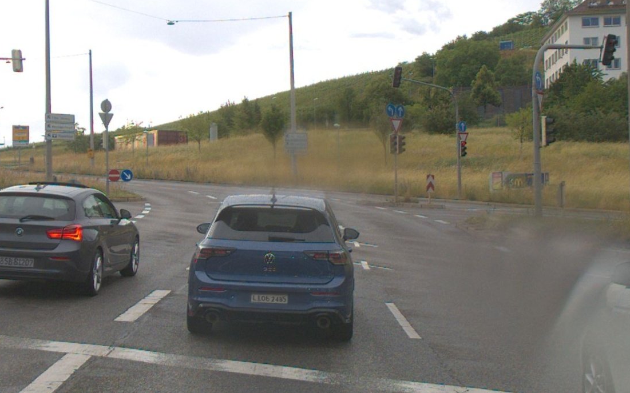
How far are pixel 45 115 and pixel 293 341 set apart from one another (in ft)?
156

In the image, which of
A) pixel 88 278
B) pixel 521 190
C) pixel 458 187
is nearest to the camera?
pixel 88 278

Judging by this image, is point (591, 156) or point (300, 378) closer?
point (300, 378)

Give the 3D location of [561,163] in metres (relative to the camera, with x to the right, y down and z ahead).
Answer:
(17.46, -2.28, 67.54)

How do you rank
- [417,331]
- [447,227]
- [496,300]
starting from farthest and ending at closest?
[447,227]
[496,300]
[417,331]

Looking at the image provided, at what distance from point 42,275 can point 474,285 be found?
7.22 m

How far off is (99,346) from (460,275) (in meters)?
9.47

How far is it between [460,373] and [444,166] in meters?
63.0

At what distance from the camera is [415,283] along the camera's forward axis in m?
15.4

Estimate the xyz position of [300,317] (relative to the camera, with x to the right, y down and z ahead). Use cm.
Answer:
(-14, 111, 892)

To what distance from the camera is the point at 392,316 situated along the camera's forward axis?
11.7 meters

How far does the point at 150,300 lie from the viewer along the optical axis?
1214 centimetres

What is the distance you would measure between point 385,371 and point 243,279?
5.47 feet

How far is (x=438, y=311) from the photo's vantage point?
12.5 metres

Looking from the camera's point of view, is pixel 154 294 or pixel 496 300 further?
pixel 496 300

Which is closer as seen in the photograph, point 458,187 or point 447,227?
point 447,227

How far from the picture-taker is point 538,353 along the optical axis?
9476 mm

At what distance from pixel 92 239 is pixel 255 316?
4.02 metres

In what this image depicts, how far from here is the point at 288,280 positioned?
8941mm

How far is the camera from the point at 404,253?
20.9 meters

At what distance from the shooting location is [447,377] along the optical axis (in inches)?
314

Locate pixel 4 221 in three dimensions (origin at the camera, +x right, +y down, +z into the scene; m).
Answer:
(-3.95, 0.31, 11.50)

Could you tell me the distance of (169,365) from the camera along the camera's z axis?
7.86 meters
